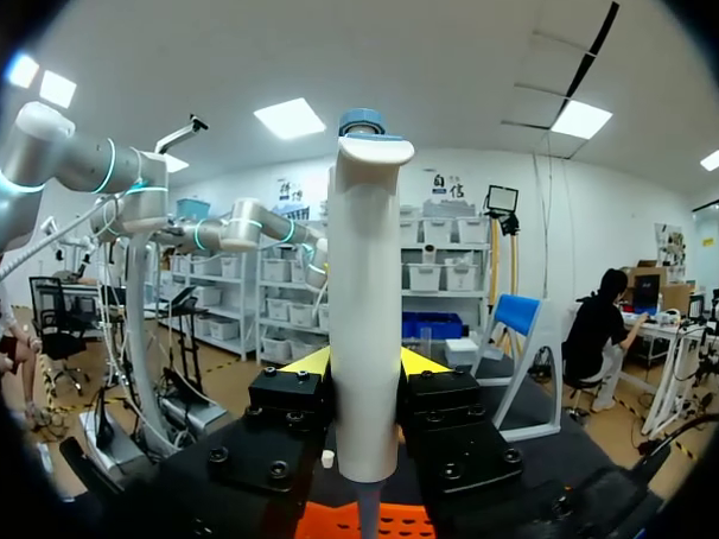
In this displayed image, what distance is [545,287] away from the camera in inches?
87.69

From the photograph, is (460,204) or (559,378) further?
(460,204)

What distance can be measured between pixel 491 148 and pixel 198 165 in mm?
4254

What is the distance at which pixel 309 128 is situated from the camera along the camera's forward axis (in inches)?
92.88

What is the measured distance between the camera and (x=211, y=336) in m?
2.902

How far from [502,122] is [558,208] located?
1.249m

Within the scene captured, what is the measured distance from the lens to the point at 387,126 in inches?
92.33

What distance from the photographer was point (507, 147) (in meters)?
2.366

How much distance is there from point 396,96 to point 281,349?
105.98 inches

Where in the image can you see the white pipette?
(364, 278)

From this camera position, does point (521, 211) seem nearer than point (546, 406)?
No

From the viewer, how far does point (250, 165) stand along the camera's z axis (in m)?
3.331

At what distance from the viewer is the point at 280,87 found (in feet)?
5.556

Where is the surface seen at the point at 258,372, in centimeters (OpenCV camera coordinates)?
(-106.5, 108.2, 232.2)

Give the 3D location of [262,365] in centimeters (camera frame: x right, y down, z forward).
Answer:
(-109.3, 108.4, 253.8)

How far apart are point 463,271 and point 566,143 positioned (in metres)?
2.127

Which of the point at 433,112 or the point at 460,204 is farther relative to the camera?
the point at 460,204

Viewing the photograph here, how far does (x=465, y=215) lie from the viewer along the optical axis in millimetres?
2531
